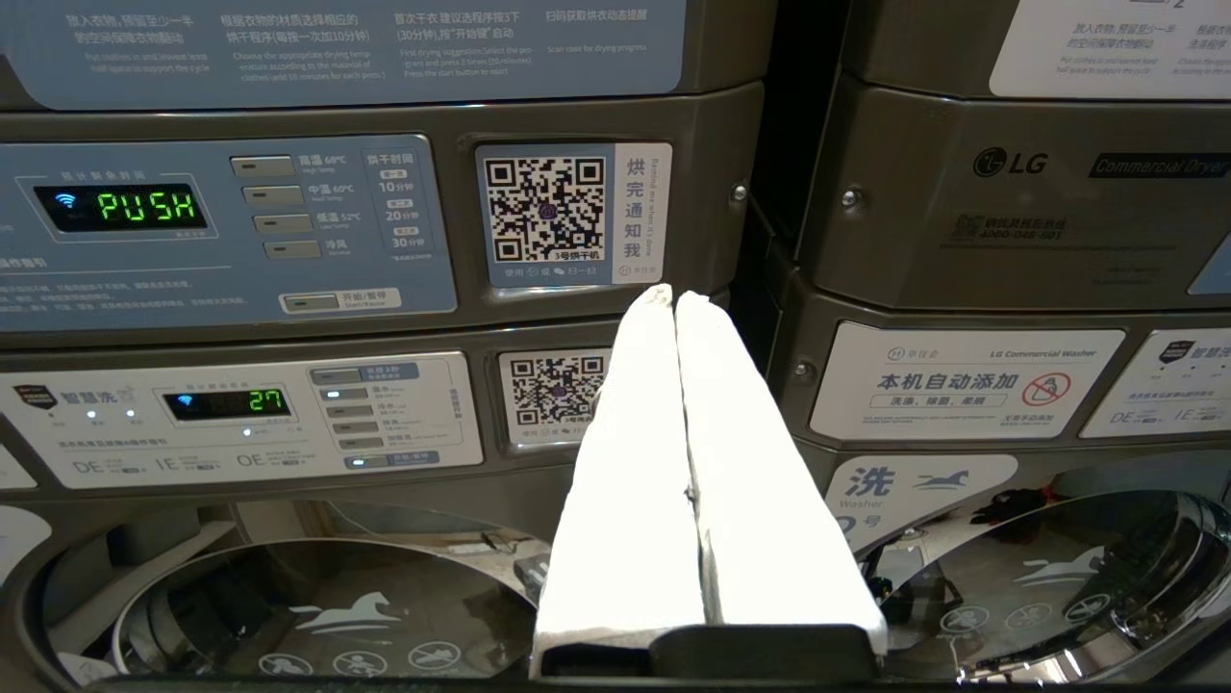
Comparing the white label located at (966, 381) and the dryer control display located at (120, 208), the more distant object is the white label.
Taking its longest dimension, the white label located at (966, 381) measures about 20 cm.
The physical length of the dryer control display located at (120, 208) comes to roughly 7 cm.
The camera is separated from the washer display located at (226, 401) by 40 cm.
